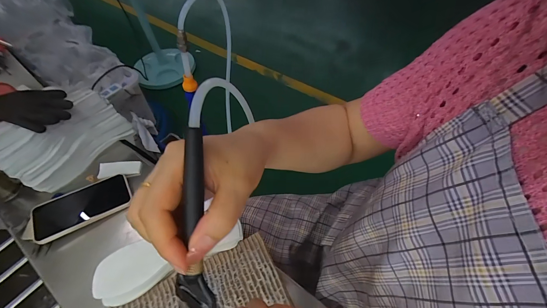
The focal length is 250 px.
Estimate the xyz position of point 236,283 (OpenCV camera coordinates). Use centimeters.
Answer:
(-5.6, 19.8, 39.0)

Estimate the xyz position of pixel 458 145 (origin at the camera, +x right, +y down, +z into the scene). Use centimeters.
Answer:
(15.9, -0.7, 21.8)

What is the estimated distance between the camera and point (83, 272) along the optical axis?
0.432 meters

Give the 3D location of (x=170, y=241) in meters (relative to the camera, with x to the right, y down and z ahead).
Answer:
(-0.065, 0.055, 0.161)

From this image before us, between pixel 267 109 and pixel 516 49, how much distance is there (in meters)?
1.718

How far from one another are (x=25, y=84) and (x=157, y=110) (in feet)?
3.287

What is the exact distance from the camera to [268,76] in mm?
1832

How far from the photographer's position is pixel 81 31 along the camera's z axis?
1224 mm

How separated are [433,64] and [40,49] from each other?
161.8 centimetres

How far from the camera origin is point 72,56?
1.170 meters

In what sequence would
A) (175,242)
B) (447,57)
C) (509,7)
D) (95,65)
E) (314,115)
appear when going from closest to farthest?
(175,242) < (509,7) < (447,57) < (314,115) < (95,65)

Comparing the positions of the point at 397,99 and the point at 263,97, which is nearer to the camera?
the point at 397,99

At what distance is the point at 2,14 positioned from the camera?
1254 mm

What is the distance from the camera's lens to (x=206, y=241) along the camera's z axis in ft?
0.541

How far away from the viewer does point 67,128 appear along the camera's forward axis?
501 mm

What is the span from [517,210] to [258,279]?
32.5cm

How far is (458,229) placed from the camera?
210 millimetres

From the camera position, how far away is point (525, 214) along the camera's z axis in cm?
17.3

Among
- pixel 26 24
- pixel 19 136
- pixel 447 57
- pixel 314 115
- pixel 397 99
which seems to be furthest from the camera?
pixel 26 24

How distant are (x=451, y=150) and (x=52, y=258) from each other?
0.602m

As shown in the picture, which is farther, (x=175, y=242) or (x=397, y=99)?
(x=397, y=99)

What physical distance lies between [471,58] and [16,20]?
6.250 feet

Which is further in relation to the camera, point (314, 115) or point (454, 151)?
point (314, 115)
